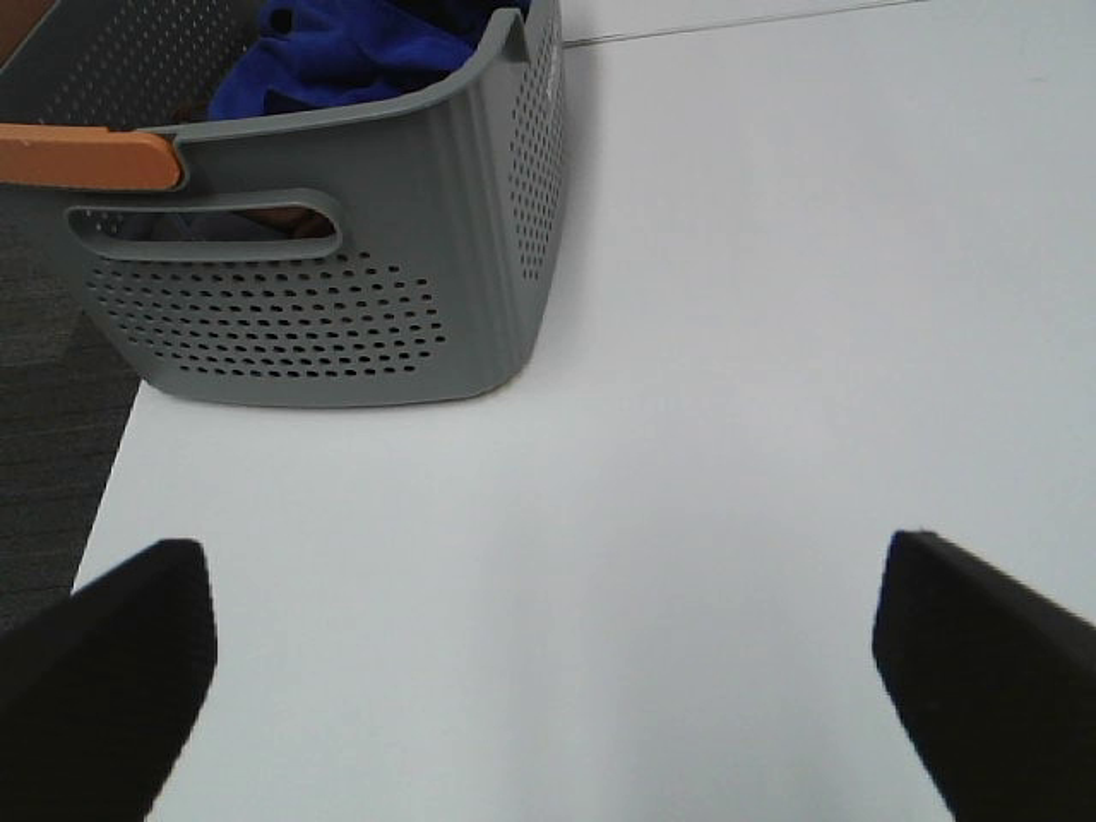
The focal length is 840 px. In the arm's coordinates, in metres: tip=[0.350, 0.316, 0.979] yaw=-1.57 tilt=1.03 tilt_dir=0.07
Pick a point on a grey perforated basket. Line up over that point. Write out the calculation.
Grey perforated basket: at (345, 291)
Where the gripper would land: below the image
Error right in the image ≈ -0.106 m
Error up in the image ≈ 0.218 m
Image right, in the arm's axes = (cos(yaw), sin(yaw)) = (cos(-1.57), sin(-1.57)) = (0.001, -1.000)
Image up, in the arm's axes = (-sin(yaw), cos(yaw)) = (1.000, 0.001)
Move = error right * image right + error up * image up = -0.106 * (0.001, -1.000) + 0.218 * (1.000, 0.001) = (0.218, 0.106) m
Goal = tip + move = (0.350, 0.316) + (0.218, 0.106) = (0.568, 0.422) m
Length of the move = sqrt(0.218^2 + 0.106^2) = 0.242 m
Lined up before moving (within 0.02 m)? 0.242 >= 0.02, so no
